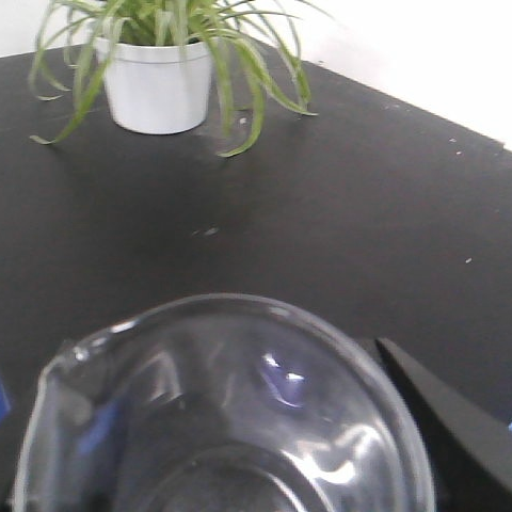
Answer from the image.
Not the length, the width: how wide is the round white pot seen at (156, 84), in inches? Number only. 5.8
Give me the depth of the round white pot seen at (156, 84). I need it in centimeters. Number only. 70.4
